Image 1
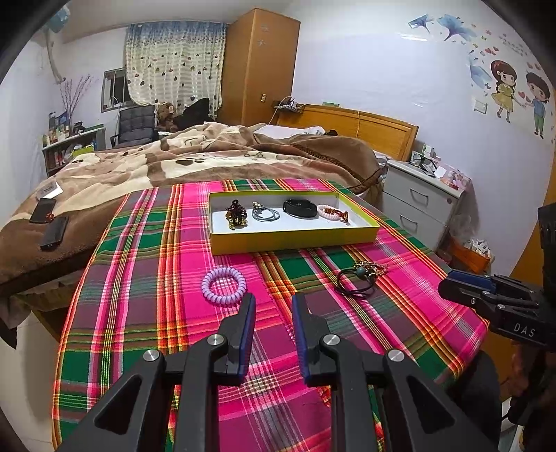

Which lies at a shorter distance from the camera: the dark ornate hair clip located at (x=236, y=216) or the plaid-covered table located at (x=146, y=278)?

the plaid-covered table

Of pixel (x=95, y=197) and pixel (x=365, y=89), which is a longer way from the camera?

pixel (x=365, y=89)

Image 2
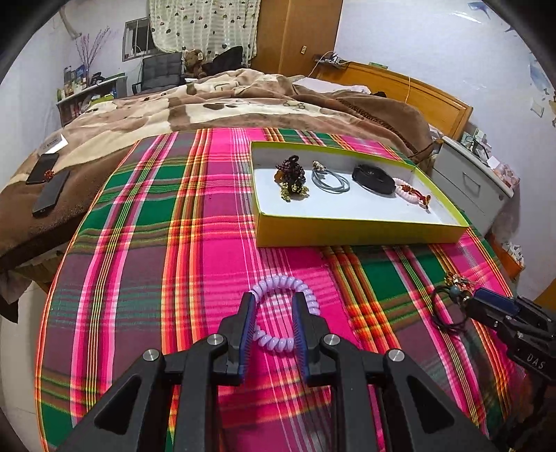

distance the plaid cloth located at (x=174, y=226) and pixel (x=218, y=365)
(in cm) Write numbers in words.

fourteen centimetres

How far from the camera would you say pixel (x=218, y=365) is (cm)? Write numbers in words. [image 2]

seven centimetres

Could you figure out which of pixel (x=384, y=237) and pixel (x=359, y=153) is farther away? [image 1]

pixel (x=359, y=153)

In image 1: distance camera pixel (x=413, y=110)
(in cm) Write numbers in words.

one hundred two centimetres

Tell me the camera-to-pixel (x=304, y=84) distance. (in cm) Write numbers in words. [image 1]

one hundred seventy-three centimetres

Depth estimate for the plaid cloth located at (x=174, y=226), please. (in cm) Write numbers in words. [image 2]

eighteen centimetres

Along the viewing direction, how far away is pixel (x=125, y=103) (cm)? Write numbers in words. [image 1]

one hundred sixty-four centimetres

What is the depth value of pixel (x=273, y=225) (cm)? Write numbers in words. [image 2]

sixteen centimetres

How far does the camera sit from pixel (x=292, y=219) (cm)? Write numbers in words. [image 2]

fifteen centimetres

